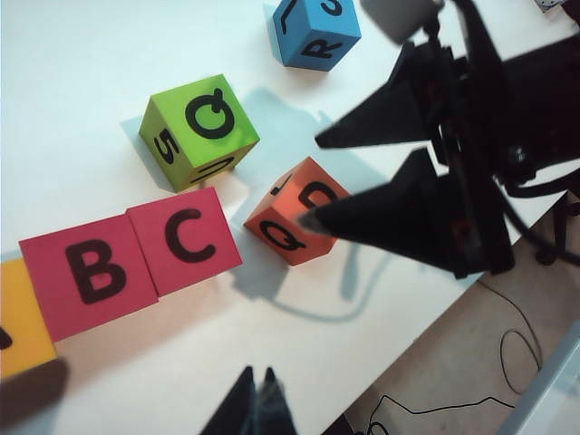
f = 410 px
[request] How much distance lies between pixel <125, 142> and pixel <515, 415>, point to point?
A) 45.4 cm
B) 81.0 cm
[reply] A)
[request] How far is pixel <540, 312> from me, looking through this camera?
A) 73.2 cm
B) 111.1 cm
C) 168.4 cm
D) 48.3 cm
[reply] C)
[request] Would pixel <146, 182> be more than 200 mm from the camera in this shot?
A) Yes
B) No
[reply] A)
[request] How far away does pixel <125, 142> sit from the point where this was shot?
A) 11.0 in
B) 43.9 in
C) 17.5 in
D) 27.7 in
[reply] A)
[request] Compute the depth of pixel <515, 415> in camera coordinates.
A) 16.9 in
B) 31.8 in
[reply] A)
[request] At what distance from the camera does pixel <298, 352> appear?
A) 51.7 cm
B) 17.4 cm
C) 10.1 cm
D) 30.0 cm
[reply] D)
